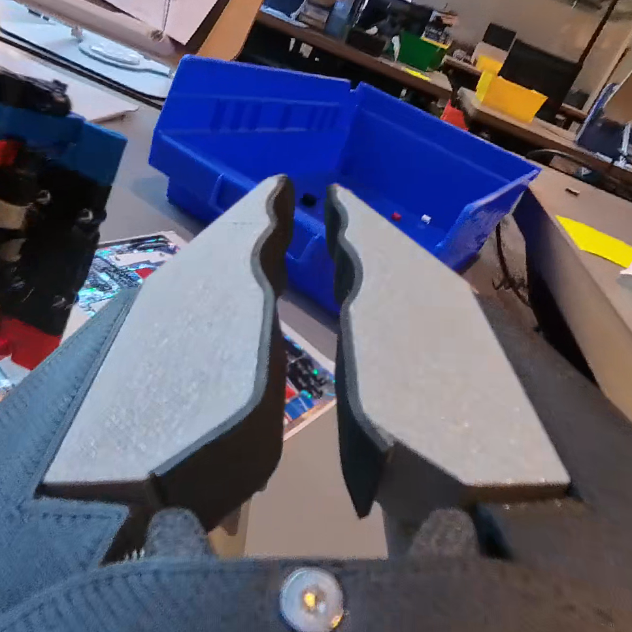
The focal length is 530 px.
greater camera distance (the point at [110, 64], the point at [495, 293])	The point at [110, 64].
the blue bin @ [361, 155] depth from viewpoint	56.6 cm.
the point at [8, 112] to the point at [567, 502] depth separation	6.5 cm.
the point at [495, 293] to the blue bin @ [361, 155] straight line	21.8 cm.
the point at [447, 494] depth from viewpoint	6.8 cm.
